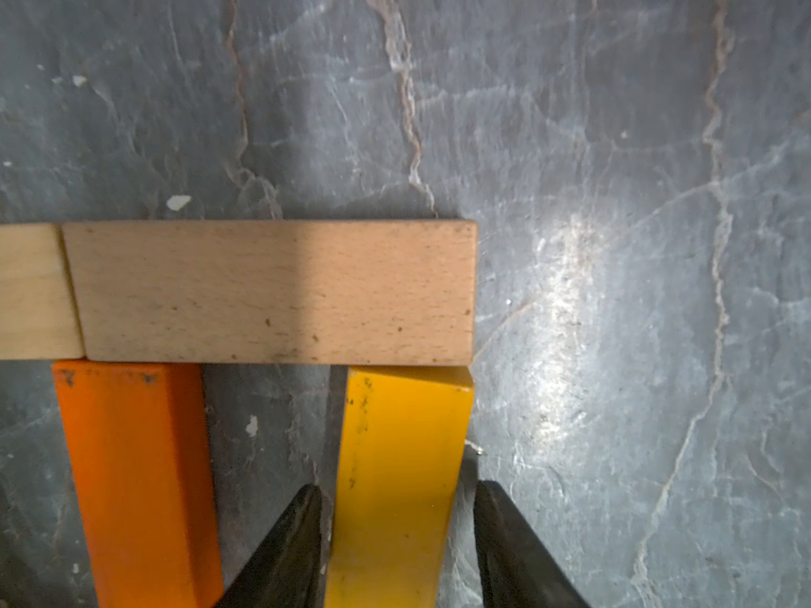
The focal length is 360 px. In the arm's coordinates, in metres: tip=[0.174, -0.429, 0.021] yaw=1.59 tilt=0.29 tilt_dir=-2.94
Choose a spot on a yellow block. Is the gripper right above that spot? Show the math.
Yellow block: pixel (402, 423)
Where the gripper would land: (398, 510)
Gap right in the image ≈ 0.002 m
Gap up in the image ≈ 0.028 m
Image right, in the arm's axes = (cos(yaw), sin(yaw)) = (cos(1.59), sin(1.59)) = (-0.019, 1.000)
Image up, in the arm's axes = (-sin(yaw), cos(yaw)) = (-1.000, -0.019)
Move = gap right * image right + gap up * image up = 0.002 * (-0.019, 1.000) + 0.028 * (-1.000, -0.019) = (-0.028, 0.001) m
New position = tip + move = (0.174, -0.429) + (-0.028, 0.001) = (0.146, -0.428) m
Length of the move = sqrt((-0.028)^2 + 0.001^2) = 0.028 m
Lined up (within 0.02 m)? 0.028 >= 0.02, so no
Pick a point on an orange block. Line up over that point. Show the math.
Orange block: pixel (135, 472)
Where the gripper would land: (398, 510)
Gap right in the image ≈ -0.066 m
Gap up in the image ≈ 0.013 m
Image right, in the arm's axes = (cos(yaw), sin(yaw)) = (cos(1.59), sin(1.59)) = (-0.019, 1.000)
Image up, in the arm's axes = (-sin(yaw), cos(yaw)) = (-1.000, -0.019)
Move = gap right * image right + gap up * image up = -0.066 * (-0.019, 1.000) + 0.013 * (-1.000, -0.019) = (-0.012, -0.066) m
New position = tip + move = (0.174, -0.429) + (-0.012, -0.066) = (0.162, -0.495) m
Length of the move = sqrt((-0.012)^2 + (-0.066)^2) = 0.067 m
Lined up already (within 0.02 m)? 0.067 >= 0.02, so no
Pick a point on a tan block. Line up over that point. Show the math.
Tan block: pixel (274, 289)
Where the gripper would land: (398, 510)
Gap right in the image ≈ -0.027 m
Gap up in the image ≈ 0.057 m
Image right, in the arm's axes = (cos(yaw), sin(yaw)) = (cos(1.59), sin(1.59)) = (-0.019, 1.000)
Image up, in the arm's axes = (-sin(yaw), cos(yaw)) = (-1.000, -0.019)
Move = gap right * image right + gap up * image up = -0.027 * (-0.019, 1.000) + 0.057 * (-1.000, -0.019) = (-0.056, -0.028) m
New position = tip + move = (0.174, -0.429) + (-0.056, -0.028) = (0.118, -0.457) m
Length of the move = sqrt((-0.056)^2 + (-0.028)^2) = 0.063 m
Lined up already (within 0.02 m)? 0.063 >= 0.02, so no
